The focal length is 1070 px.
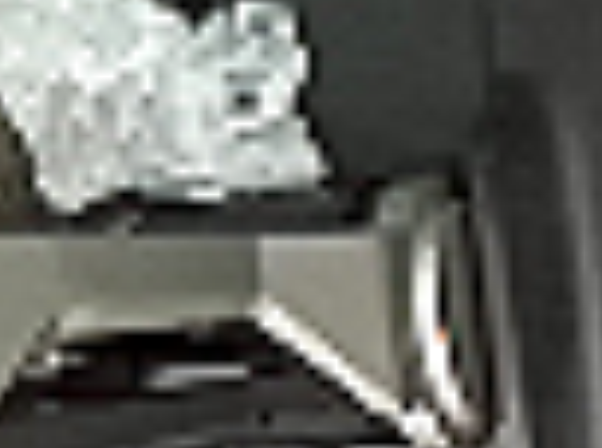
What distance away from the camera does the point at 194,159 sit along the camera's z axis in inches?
19.80

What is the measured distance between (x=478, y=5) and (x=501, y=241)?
0.114 meters

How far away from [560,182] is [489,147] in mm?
35

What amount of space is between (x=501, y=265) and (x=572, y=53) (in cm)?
10.4

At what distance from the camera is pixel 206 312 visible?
13.85 inches

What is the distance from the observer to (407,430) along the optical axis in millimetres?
455

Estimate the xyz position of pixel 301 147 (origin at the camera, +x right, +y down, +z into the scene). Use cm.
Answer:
(-0.1, -3.8, 53.2)

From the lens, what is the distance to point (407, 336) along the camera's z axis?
433mm

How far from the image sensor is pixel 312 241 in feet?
1.389

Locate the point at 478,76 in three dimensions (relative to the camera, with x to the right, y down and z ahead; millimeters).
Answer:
(83, -72, 533)

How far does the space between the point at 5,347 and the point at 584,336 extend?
32.6cm

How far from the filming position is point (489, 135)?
0.530 metres

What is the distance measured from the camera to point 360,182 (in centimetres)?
54.8

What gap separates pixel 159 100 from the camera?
0.491 m

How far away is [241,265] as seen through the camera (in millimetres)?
369

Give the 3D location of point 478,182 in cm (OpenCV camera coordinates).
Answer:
(8.1, -2.1, 52.6)

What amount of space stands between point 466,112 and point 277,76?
91mm
